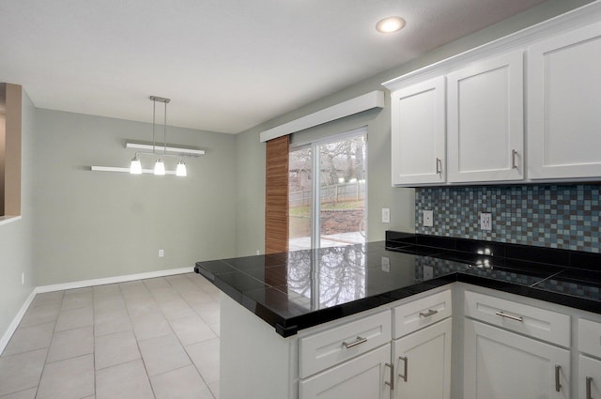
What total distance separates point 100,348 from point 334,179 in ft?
8.95

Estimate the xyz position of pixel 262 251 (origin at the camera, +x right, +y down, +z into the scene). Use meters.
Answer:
(-0.59, 0.80, 4.78)

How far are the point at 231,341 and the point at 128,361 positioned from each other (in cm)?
151

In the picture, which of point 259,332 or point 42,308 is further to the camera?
point 42,308

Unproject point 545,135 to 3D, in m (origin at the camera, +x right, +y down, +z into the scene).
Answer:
(1.24, -0.32, 1.57)

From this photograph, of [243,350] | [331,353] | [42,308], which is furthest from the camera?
[42,308]

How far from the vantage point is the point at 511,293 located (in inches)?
54.9

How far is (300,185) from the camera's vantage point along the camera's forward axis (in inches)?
160

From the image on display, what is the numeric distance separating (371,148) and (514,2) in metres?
1.40

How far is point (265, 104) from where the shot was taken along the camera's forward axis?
3826 millimetres

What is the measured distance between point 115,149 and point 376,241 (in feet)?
13.1

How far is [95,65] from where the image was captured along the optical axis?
107 inches

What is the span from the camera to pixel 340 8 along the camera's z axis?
6.20ft

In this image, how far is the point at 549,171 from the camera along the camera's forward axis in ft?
5.10

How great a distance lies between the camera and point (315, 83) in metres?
3.10

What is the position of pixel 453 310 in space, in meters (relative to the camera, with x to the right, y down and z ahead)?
(0.80, 0.58, 1.62)

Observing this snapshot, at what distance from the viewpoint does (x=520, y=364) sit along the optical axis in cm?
137

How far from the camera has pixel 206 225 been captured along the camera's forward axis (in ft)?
17.5

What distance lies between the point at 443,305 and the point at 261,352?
3.12 feet

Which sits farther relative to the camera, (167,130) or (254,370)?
(167,130)

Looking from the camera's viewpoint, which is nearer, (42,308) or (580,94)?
(580,94)

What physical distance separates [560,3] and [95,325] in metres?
4.46

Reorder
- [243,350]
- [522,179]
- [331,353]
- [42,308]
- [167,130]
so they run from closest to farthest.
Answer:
[331,353]
[243,350]
[522,179]
[42,308]
[167,130]
